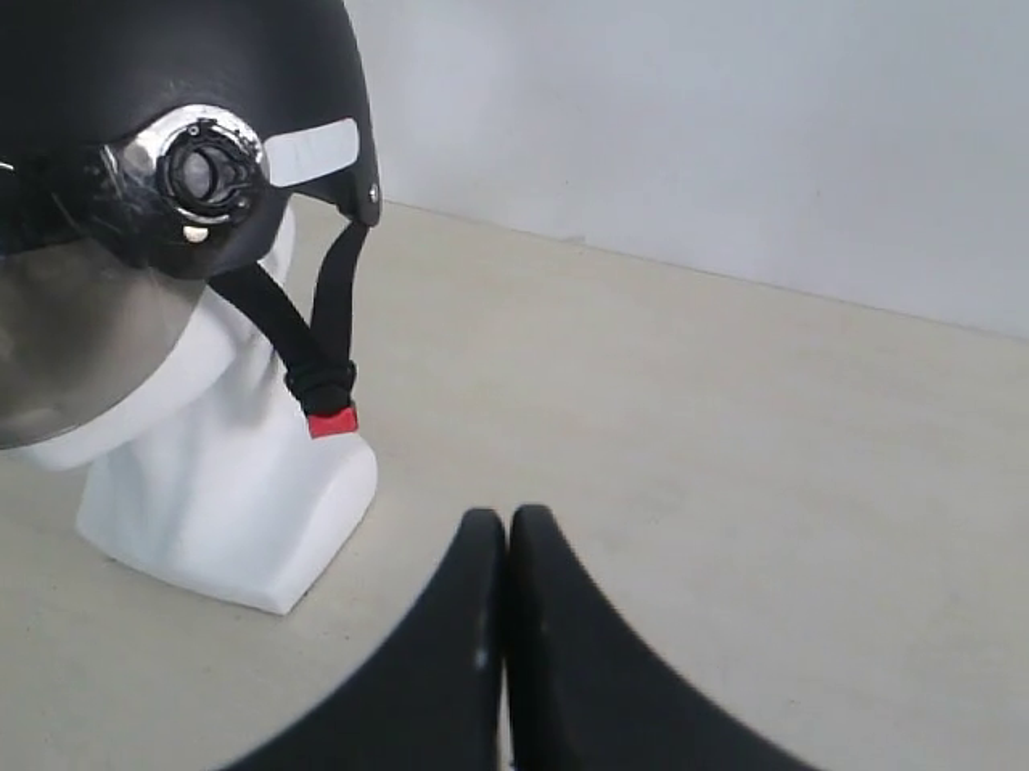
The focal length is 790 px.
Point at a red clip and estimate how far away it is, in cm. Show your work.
Position in the image: (333, 423)
Opposite edges: (307, 427), (355, 418)
Size in the image = √((355 − 307)² + (427 − 418)²) = 49 px
Actual size ≈ 2.3 cm
Distance = focal length × actual size ÷ size in the image = 790 × 2.3 ÷ 49 = 37.1 cm
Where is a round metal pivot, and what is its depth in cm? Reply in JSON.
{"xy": [196, 169], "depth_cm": 28.3}
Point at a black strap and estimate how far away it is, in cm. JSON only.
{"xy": [330, 314], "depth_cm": 37.4}
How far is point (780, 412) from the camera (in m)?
0.631
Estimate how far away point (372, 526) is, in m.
0.549
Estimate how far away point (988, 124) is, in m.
0.584
